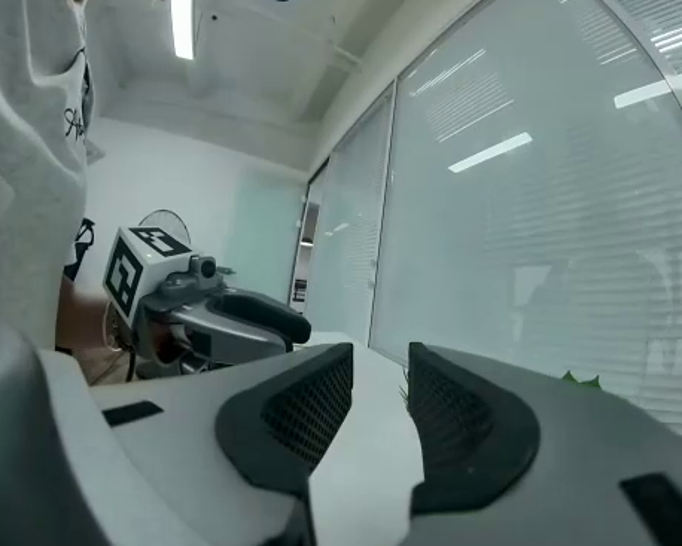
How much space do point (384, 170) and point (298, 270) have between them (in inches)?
81.19

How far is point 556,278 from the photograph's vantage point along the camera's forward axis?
348 millimetres

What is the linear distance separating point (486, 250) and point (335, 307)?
99.0 cm

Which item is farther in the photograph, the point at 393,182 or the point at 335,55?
the point at 335,55

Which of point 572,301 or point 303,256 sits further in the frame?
point 303,256

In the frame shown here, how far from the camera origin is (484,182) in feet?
1.716

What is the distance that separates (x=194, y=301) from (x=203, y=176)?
299.3 cm

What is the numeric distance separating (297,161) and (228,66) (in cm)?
159.5

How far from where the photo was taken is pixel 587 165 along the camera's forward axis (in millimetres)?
265

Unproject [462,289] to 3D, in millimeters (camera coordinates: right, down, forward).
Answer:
(342, 56, 586)

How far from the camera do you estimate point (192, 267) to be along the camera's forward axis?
0.213 metres

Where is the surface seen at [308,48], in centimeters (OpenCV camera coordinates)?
(-47.9, -244.6, 178.9)

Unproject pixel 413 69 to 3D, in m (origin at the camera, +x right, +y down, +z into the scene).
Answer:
(0.366, -1.139, 0.903)

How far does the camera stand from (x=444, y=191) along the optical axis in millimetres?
669

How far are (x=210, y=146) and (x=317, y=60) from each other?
1.693 m

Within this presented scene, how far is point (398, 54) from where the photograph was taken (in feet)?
3.496

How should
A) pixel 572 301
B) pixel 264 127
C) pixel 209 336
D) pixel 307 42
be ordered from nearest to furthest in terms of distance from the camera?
pixel 209 336, pixel 572 301, pixel 307 42, pixel 264 127

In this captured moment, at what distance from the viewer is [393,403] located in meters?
0.501

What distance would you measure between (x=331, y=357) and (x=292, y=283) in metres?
2.837

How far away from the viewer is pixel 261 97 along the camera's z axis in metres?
2.610

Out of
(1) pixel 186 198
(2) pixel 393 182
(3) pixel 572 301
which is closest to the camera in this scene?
(3) pixel 572 301

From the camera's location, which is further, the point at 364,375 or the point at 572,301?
the point at 364,375

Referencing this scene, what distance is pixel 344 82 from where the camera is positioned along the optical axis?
7.301 feet
